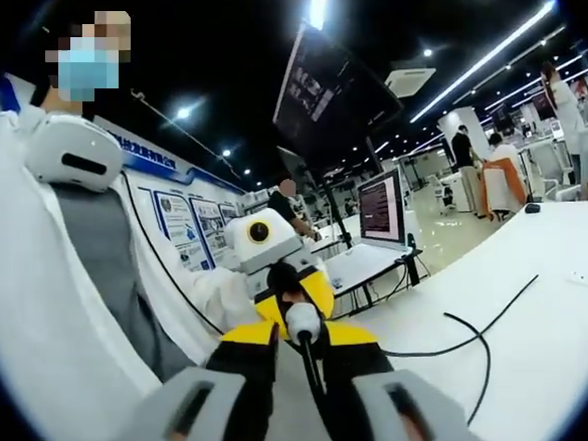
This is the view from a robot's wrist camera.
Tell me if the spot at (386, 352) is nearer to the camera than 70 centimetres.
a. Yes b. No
a.

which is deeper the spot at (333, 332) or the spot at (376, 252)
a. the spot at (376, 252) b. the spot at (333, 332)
a.

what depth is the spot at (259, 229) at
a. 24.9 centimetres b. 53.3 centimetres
a.

